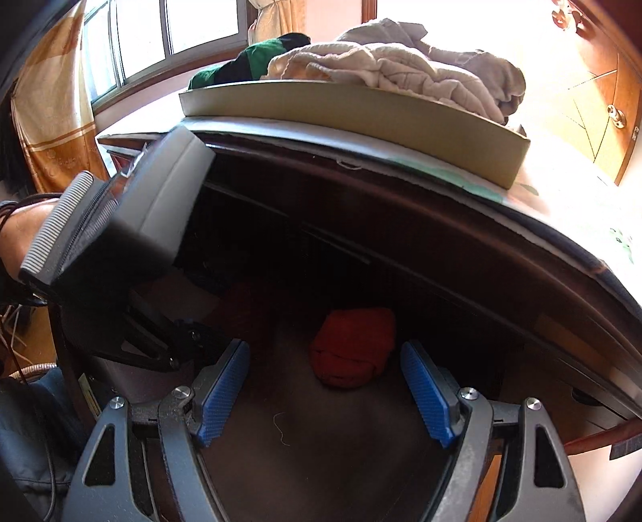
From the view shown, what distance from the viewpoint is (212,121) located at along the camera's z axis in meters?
0.146

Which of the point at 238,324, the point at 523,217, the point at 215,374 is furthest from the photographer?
the point at 238,324

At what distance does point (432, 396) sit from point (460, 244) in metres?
0.057

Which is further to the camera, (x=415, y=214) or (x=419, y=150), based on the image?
(x=419, y=150)

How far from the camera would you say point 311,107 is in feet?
0.388

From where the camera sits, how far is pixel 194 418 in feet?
0.203

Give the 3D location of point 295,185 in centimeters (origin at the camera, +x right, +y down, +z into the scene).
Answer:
(-1.3, -4.3, 10.9)

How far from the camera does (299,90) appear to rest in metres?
0.113

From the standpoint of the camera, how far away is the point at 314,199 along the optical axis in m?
0.110

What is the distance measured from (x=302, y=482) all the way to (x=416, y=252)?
159 millimetres

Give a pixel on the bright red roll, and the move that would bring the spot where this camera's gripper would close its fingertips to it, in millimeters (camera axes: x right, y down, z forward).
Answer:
(353,345), offset (19, 10, 35)

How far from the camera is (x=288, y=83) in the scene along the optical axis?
112 millimetres

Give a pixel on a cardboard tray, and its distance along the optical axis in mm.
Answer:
(361,117), 108 mm

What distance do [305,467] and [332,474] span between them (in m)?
0.019

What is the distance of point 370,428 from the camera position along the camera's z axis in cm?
14.6

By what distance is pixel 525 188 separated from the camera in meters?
0.084

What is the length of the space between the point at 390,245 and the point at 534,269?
62mm

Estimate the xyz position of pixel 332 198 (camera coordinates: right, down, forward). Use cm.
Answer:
(0.4, -3.4, 10.3)

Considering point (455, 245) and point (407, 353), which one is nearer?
point (455, 245)
